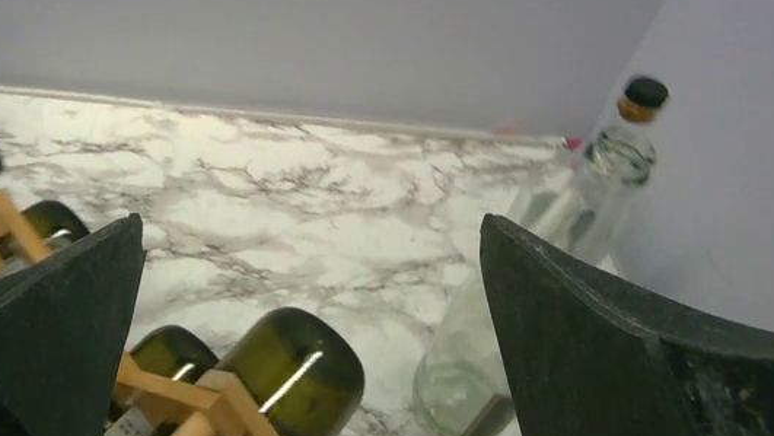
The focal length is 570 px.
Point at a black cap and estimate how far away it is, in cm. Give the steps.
Location: (643, 91)
Endpoints: (628, 83), (665, 101)
Apparent size = sqrt((665 - 628)**2 + (101 - 83)**2) = 41 px
True size ~ 2.7 cm
Depth = focal length * true size / apparent size = 570 * 2.7 / 41 = 37.5 cm
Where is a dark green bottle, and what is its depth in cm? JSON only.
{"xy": [129, 433], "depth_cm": 32.3}
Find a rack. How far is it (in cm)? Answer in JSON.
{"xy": [213, 409], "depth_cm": 21.8}
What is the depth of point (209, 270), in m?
0.541
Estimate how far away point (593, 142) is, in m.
0.283
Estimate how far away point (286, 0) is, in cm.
62.7
